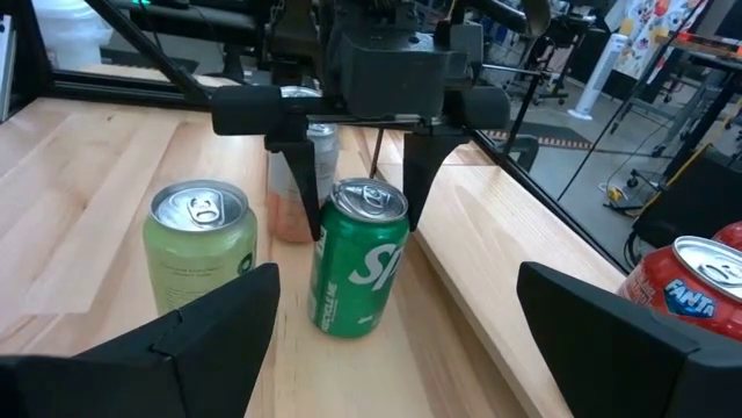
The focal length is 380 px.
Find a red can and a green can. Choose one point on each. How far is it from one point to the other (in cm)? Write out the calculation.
Red can: at (684, 282), depth: about 17.2 cm
Green can: at (359, 247), depth: about 25.7 cm
Offset across the image: about 15.3 cm
Depth offset = 25.7 - 17.2 = 8.5 cm
Total distance = sqrt(offset across the image^2 + depth offset^2) = sqrt(15.3^2 + 8.5^2) = 17.5 cm
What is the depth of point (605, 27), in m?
3.82
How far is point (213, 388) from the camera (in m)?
0.07
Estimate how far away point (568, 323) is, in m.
0.08
